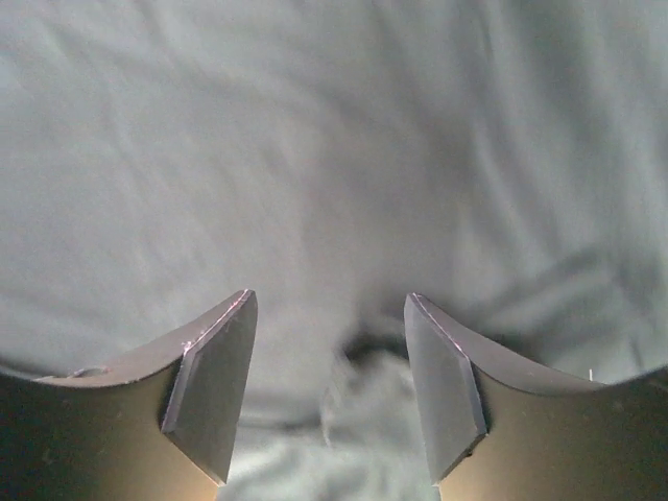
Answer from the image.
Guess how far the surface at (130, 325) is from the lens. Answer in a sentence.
That's 26.3 centimeters.
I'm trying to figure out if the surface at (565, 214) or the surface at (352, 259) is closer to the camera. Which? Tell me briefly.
Looks like the surface at (565, 214).
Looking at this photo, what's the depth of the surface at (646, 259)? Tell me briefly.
15.8 centimeters from the camera.
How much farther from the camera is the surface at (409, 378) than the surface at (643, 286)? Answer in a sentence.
I'd say 4.7 centimeters.
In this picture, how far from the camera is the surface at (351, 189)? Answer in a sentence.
I'd estimate 18.8 centimeters.
